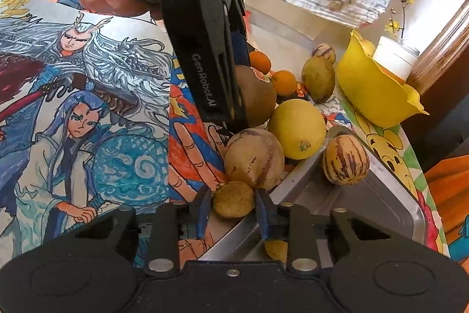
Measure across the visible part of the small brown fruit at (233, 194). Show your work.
Real span ≈ 2.5 cm
Edges: (233, 181), (233, 219)
Span in pixels = 219 − 181 = 38 px
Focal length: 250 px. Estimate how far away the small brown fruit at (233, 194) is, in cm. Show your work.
Distance = focal length × real span / span in pixels = 250 × 2.5 / 38 = 16.4 cm
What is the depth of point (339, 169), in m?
0.212
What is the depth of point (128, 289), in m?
0.044
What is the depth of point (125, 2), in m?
0.130
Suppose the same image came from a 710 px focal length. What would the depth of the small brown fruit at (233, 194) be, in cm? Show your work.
Distance = focal length × real span / span in pixels = 710 × 2.5 / 38 = 46.7 cm
